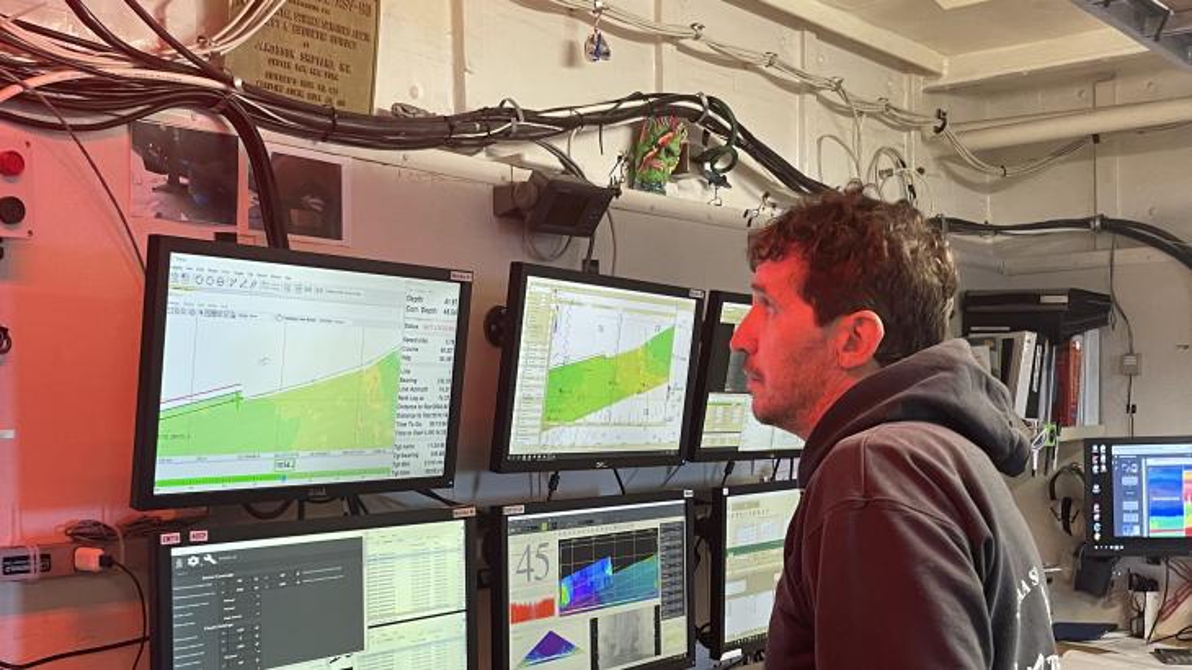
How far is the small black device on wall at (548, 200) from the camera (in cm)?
219.5
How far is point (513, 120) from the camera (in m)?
2.234
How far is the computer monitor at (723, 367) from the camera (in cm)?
251.6
